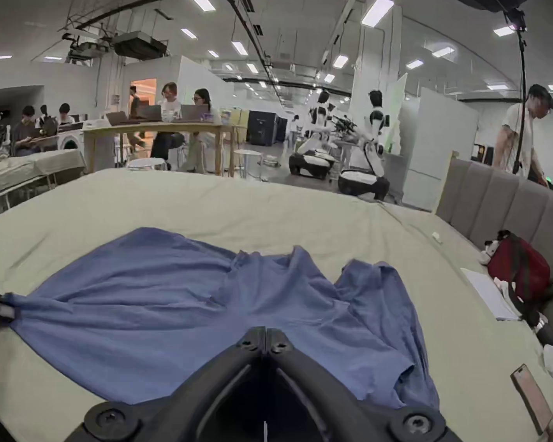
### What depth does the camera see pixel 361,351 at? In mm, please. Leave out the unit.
249

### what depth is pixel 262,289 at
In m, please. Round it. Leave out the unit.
0.35

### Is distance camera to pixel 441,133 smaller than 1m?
no

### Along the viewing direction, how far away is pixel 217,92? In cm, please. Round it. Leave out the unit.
746

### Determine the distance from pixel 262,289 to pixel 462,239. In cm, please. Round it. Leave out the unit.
91

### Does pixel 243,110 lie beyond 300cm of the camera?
yes

